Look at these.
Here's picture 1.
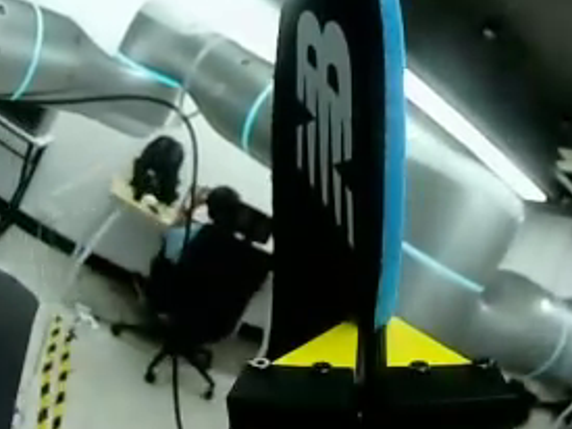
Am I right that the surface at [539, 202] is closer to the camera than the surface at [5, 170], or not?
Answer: nope
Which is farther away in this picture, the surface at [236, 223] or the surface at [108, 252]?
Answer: surface at [108, 252]
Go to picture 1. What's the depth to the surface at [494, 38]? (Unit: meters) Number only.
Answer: 3.22
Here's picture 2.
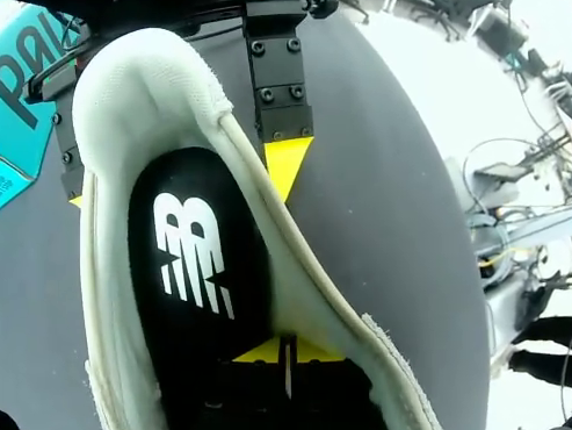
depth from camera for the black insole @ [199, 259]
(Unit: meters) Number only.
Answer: 0.10
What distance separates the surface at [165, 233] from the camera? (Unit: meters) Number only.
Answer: 0.10
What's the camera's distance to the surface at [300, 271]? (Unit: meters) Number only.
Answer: 0.09
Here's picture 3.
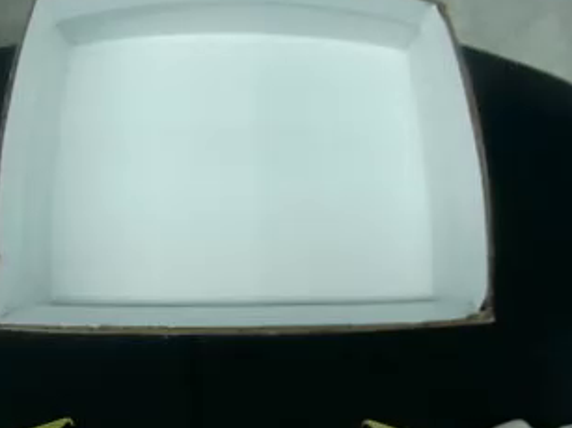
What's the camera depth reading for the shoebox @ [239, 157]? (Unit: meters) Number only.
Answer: 0.36
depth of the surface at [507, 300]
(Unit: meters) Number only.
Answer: 0.39
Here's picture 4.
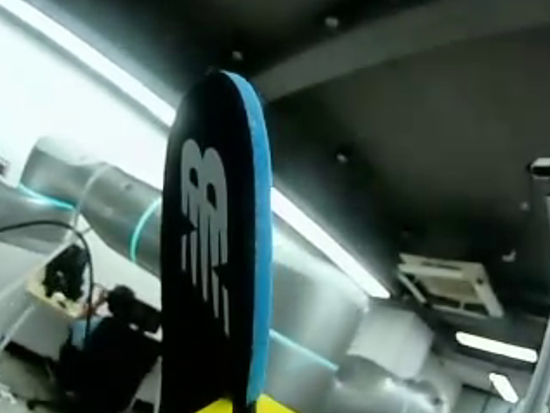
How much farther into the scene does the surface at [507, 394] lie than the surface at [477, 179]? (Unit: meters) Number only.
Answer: 1.64
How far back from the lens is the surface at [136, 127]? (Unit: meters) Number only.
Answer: 3.12
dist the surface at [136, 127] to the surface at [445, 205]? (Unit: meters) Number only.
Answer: 3.09
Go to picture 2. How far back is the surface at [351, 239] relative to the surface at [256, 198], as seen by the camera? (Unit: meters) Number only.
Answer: 0.07
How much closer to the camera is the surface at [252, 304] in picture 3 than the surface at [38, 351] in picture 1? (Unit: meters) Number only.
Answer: 1.43
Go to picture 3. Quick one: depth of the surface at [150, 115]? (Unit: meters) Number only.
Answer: 0.36
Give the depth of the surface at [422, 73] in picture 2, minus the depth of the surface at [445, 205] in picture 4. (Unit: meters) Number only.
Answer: -2.42
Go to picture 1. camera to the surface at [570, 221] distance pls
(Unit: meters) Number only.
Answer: 4.10
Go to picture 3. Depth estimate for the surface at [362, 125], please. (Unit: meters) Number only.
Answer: 0.39
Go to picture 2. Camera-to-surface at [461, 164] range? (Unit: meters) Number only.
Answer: 0.70
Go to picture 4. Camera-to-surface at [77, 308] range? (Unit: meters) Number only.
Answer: 2.39
